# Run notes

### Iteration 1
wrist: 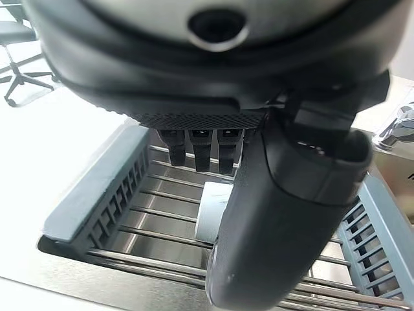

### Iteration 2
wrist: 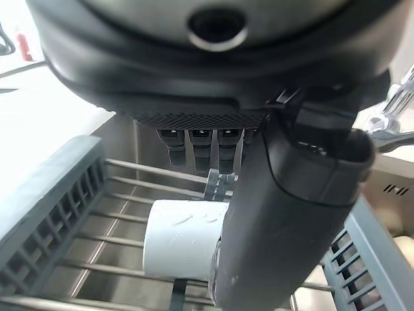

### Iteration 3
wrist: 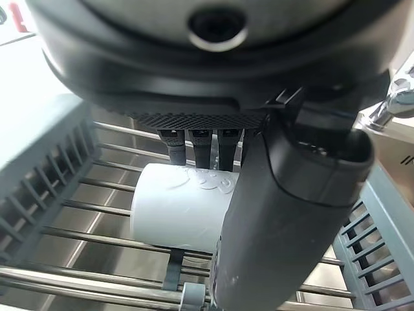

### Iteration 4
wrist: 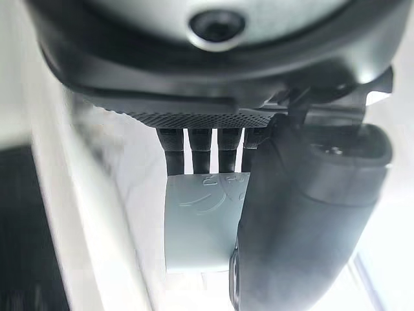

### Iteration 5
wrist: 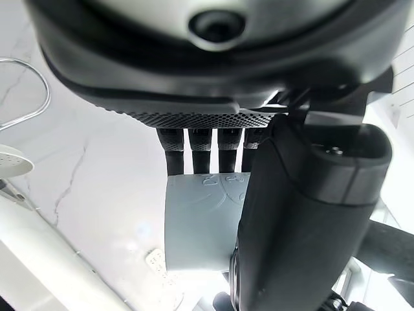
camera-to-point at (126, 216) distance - 762 millimeters
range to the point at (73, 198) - 695 millimeters
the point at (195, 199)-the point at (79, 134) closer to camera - the point at (195, 199)
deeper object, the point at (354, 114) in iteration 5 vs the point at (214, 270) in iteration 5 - the point at (214, 270) in iteration 5
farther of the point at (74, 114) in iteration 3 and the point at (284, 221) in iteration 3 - the point at (74, 114) in iteration 3
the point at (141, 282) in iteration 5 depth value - 723 millimeters
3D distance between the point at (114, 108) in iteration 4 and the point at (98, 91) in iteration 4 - 9 millimeters
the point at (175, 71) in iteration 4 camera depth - 51 millimeters
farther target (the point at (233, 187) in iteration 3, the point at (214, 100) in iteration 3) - the point at (233, 187) in iteration 3
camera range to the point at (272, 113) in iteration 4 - 87 millimeters
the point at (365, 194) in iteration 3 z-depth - 212 millimeters
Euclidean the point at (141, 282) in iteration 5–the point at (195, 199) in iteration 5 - 777 millimeters
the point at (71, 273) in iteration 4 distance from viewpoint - 257 millimeters
